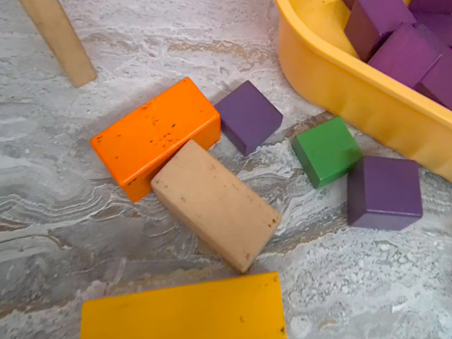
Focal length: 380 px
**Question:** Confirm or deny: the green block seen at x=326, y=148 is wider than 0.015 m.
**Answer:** Yes.

